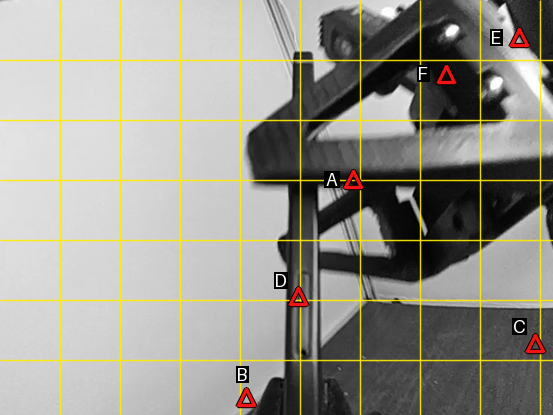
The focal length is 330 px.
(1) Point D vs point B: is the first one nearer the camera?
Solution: Yes.
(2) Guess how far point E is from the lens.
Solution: 12.9 cm.
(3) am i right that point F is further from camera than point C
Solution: No.
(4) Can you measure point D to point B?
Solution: 69.1 cm.
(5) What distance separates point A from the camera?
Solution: 7.5 cm.
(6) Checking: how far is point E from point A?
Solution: 15.0 cm.
